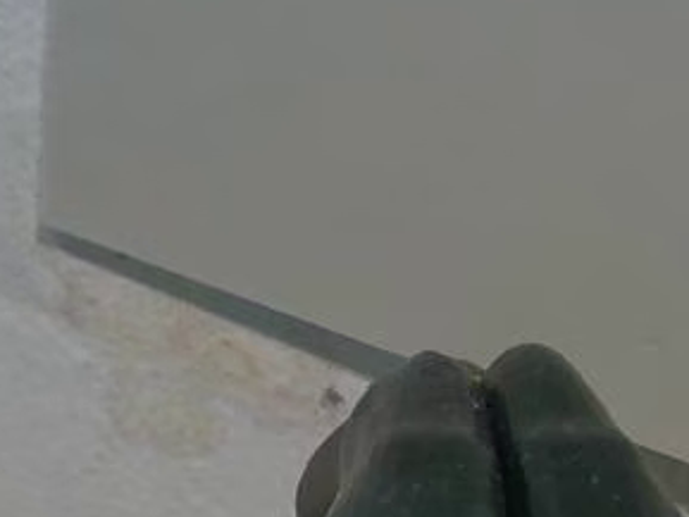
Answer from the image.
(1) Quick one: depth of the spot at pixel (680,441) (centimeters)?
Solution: That's 18 cm.
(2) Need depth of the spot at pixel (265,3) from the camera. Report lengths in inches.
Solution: About 8 in.
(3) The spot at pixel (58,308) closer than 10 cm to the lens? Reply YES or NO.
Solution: NO.
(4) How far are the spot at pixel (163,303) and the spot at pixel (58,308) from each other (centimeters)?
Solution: Around 4 cm.
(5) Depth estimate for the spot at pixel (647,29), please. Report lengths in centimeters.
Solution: Its depth is about 17 cm.
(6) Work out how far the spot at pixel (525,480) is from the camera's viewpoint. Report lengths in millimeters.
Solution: Estimated at 71 mm.
